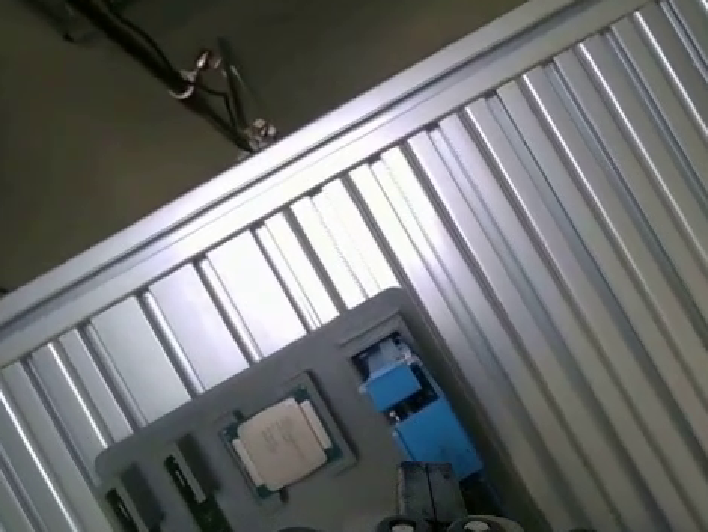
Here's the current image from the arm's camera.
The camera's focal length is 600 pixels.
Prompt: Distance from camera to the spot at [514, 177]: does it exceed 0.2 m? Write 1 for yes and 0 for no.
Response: 1

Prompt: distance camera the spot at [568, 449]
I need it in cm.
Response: ~34.2 cm

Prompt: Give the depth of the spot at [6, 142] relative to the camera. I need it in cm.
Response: ~121.6 cm

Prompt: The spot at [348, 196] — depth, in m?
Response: ~0.351 m

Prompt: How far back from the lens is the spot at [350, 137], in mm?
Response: ~355 mm

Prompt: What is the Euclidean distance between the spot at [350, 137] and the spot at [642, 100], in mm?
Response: ~178 mm

